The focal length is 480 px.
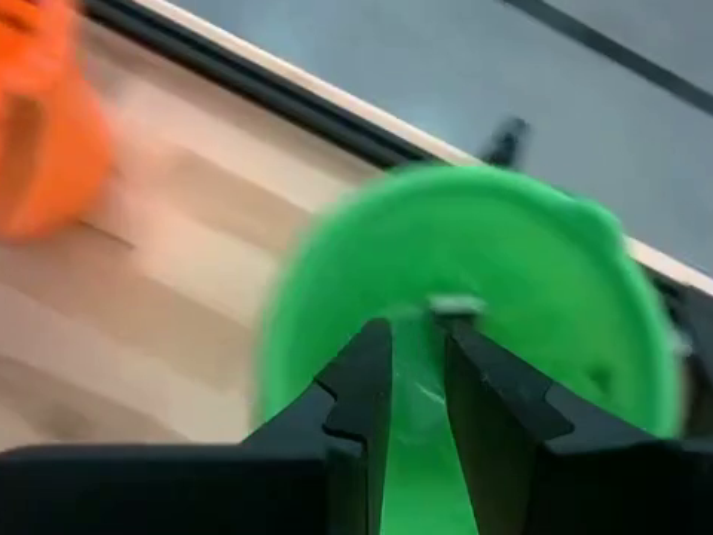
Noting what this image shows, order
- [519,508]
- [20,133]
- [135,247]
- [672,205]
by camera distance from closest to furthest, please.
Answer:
[519,508] < [20,133] < [135,247] < [672,205]

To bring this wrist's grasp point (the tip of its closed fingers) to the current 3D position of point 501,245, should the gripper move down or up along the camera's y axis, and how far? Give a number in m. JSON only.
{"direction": "up", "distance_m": 0.029}

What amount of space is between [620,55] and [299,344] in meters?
1.608

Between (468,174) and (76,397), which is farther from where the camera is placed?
(76,397)

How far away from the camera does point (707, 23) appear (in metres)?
1.463

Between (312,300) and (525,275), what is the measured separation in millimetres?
113

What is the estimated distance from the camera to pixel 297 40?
4.323 ft

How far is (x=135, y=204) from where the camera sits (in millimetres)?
326

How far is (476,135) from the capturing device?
4.240 feet

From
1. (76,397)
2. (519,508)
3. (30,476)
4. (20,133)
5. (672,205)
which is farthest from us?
(672,205)

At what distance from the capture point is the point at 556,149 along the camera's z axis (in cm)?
130.6

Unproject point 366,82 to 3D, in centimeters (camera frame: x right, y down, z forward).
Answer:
(2.8, -50.1, 130.4)

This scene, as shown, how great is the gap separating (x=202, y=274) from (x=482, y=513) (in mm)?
268

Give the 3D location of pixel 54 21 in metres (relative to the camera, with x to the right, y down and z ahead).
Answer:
(-0.125, -0.102, 0.204)

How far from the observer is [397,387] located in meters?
0.291

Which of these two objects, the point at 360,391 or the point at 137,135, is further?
the point at 137,135

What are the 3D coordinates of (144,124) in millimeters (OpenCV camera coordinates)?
(-146, -99, 340)

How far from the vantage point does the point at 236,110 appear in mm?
348

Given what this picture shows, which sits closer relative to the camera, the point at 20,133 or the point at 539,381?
the point at 539,381

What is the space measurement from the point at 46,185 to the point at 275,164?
138mm

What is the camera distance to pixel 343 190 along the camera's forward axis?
34.0 cm

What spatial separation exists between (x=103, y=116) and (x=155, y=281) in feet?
0.404

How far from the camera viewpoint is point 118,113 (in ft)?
1.117

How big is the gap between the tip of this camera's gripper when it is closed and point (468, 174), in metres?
0.114

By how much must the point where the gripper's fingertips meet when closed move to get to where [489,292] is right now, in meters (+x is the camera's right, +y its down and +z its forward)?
(0.062, -0.004, 0.173)

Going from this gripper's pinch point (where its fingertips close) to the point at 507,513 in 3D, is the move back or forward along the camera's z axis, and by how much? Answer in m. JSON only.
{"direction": "back", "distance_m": 0.036}

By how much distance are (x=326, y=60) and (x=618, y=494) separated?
1.398 meters
